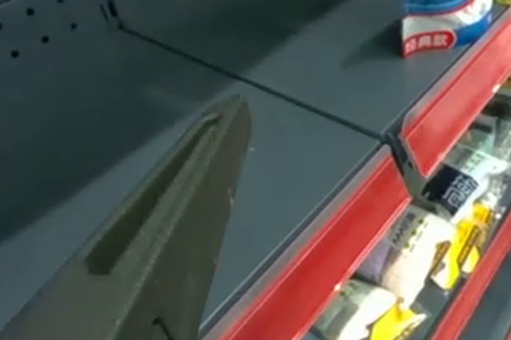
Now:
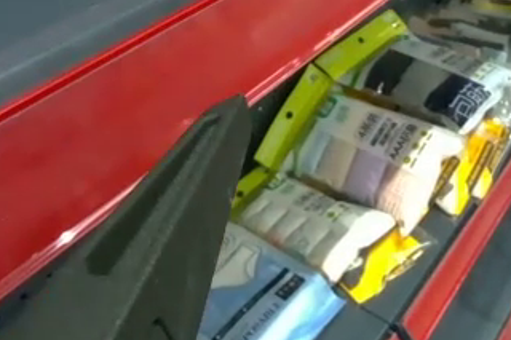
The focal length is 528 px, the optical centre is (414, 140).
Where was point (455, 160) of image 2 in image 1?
[447, 243]
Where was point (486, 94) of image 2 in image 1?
[474, 186]
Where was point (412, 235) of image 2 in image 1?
[411, 308]
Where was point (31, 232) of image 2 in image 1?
out of view
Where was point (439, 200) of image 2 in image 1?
[434, 276]
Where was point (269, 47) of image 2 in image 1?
[323, 281]
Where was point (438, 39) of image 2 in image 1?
hidden
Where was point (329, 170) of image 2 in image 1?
hidden
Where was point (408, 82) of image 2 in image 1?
hidden
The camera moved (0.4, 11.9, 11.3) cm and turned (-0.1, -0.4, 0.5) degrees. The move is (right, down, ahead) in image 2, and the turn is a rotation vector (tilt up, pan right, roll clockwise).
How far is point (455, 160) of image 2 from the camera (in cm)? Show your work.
Match in image 1: (447, 243)
Lens distortion: small
Corrected for the turn = (447, 243) rotated by (0.1, 0.4, -0.5) degrees = (452, 242)
Shift in y = 242 - 160 = 82 px
Pixels from centre = 242 - 140 = 102 px
Depth = (focal length * move down - pixels from centre * move ahead) / shift = (528 * 11.9 - 102 * 11.3) / 82 = (6283.2 - 1152.6) / 82 = 5130.6 / 82 = 62.6 cm
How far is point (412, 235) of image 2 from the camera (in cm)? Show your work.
Match in image 1: (411, 308)
Lens distortion: small
Corrected for the turn = (411, 308) rotated by (0.1, 0.4, -0.5) degrees = (416, 307)
Shift in y = 307 - 235 = 72 px
Pixels from centre = 307 - 140 = 167 px
Depth = (focal length * move down - pixels from centre * move ahead) / shift = (528 * 11.9 - 167 * 11.3) / 72 = (6283.2 - 1887.1) / 72 = 4396.1 / 72 = 61.1 cm
